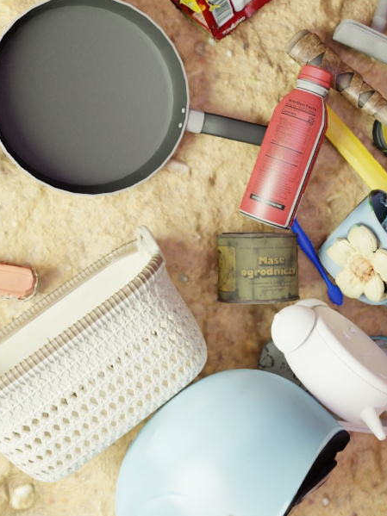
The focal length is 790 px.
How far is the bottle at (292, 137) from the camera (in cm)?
86.2
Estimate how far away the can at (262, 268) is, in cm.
85.9
